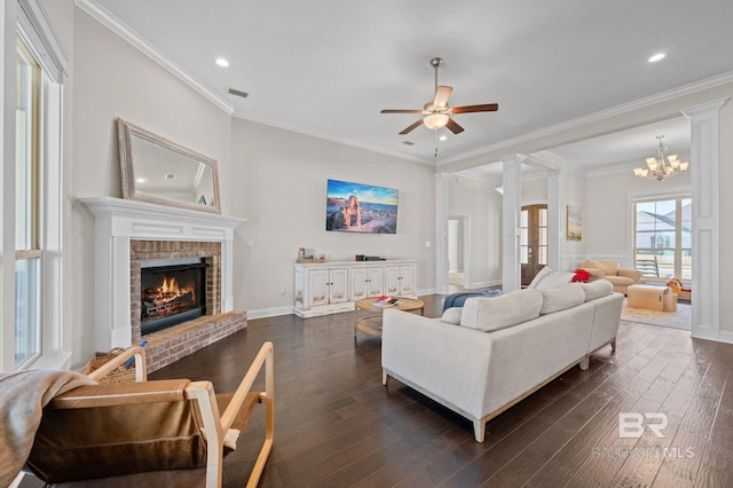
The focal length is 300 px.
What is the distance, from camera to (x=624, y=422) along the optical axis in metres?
2.04

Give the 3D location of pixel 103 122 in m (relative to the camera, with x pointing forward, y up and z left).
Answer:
(2.71, 1.09, 2.36)

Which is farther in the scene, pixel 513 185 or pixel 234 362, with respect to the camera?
pixel 513 185

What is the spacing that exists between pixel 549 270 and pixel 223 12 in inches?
190

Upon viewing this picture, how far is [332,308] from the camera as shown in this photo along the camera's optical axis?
5.05 metres

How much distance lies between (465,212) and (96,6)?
7.51 meters

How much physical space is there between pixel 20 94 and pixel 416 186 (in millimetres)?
6042

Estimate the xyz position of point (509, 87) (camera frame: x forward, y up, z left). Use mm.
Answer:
(3844, 1987, -1812)

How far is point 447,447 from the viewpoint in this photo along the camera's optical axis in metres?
1.79

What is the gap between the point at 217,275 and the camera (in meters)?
4.04

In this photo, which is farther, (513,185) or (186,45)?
(513,185)

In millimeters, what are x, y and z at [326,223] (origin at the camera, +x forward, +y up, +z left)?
(5512, 365, 720)

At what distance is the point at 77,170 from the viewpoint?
2.49 meters

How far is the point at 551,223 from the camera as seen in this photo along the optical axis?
6.78m

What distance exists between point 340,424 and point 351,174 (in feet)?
15.1

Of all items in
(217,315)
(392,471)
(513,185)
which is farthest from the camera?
(513,185)

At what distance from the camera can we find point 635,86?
378 centimetres

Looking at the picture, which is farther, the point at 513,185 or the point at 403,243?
the point at 403,243

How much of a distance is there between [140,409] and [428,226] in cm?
673

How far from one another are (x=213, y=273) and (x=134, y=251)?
1144 mm

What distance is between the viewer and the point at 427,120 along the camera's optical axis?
333 centimetres

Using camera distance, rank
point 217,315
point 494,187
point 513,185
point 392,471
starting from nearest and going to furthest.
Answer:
point 392,471
point 217,315
point 513,185
point 494,187

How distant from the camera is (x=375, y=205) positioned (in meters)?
6.11
